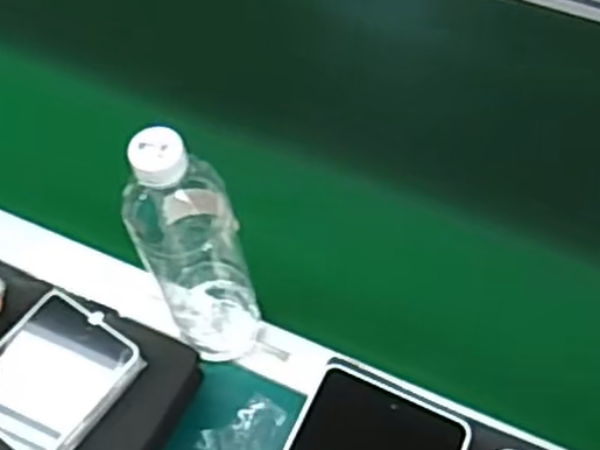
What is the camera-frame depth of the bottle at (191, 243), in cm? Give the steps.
Edges: (141, 129), (243, 356)
Physical size across the line of sight ≈ 16.7 cm
Size in pixels = √((243 - 141)² + (356 - 129)²) = 249 px
Focal length ≈ 850 px
Depth = focal length × physical size / size in pixels = 850 × 16.7 / 249 = 57.0 cm
